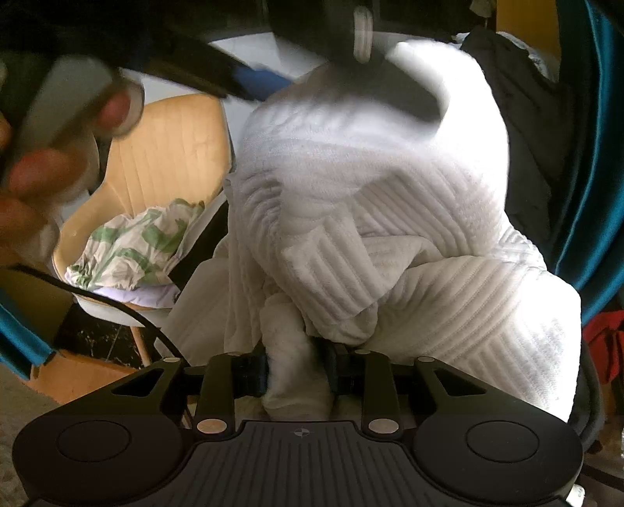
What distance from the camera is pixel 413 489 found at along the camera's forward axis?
3.8 centimetres

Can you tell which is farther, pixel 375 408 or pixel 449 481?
pixel 375 408

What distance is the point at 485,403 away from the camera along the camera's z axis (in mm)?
58

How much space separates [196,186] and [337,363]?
2.412 feet

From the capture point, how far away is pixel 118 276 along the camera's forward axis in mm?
633

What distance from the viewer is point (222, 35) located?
1088mm

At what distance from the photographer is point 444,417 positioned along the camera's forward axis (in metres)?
0.06

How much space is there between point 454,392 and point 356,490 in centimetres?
4.6

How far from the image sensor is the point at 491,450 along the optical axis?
4.2 centimetres

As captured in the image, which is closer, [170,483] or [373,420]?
[170,483]

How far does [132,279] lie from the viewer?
628 mm

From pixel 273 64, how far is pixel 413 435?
59.91 inches

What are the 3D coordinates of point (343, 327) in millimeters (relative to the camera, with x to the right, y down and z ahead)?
(17, 21, 107)

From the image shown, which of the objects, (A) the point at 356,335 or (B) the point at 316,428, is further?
(A) the point at 356,335

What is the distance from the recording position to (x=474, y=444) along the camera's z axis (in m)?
0.05

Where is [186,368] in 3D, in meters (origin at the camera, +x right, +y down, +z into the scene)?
(-0.035, 0.030, 0.083)

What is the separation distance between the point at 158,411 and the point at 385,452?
52mm

